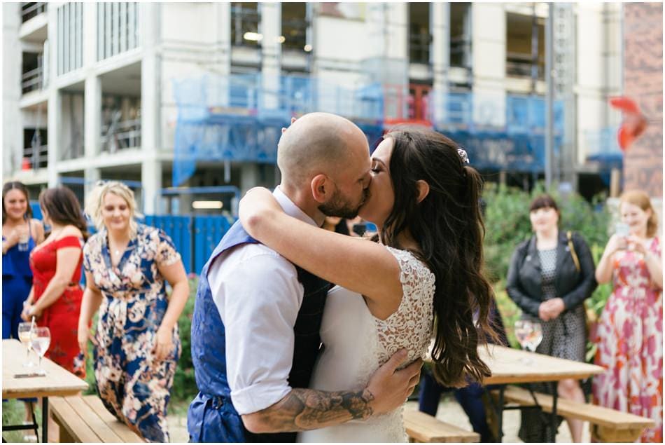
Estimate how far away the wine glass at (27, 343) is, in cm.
405.1
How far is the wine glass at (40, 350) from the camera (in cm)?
405.9
